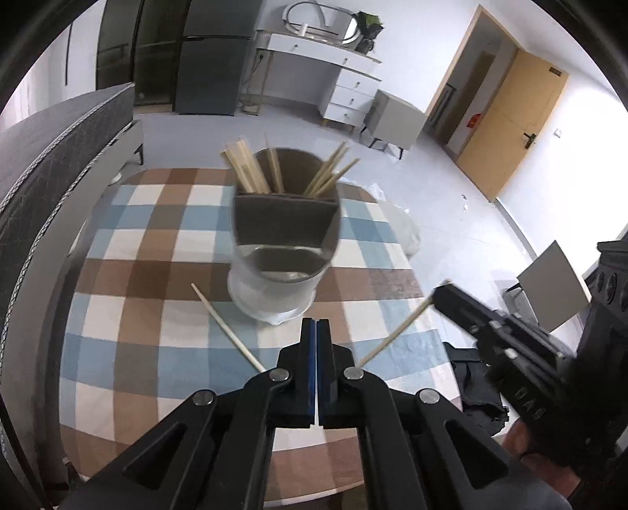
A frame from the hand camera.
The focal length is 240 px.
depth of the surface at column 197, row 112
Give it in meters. 1.41
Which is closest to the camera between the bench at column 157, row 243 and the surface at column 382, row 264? bench at column 157, row 243
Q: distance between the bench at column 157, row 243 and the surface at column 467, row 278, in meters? 1.35
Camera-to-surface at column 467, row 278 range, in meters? 1.12
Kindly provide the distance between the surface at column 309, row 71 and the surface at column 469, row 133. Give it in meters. 2.26
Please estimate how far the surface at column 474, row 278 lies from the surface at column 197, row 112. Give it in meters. 2.20
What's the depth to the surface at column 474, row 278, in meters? 1.15
